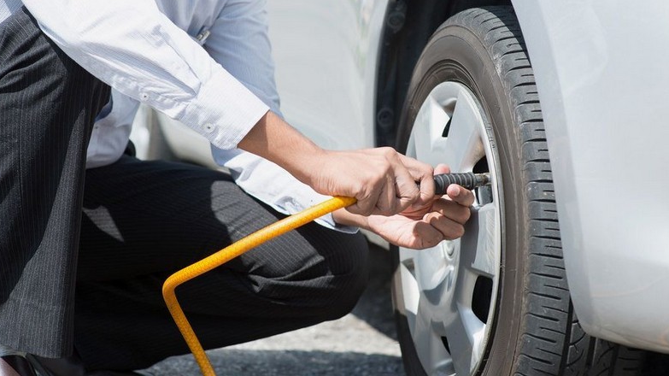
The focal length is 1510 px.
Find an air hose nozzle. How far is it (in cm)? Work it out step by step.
Location: (460, 180)
Opposite edges: (435, 183), (490, 178)
Size in the image = √((490 - 435)² + (183 - 178)²) = 55 px
True size ≈ 6.5 cm
Depth = focal length × true size / size in the image = 1510 × 6.5 / 55 = 178.5 cm
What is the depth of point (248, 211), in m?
2.077
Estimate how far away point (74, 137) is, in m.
1.771
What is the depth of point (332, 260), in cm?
208.2
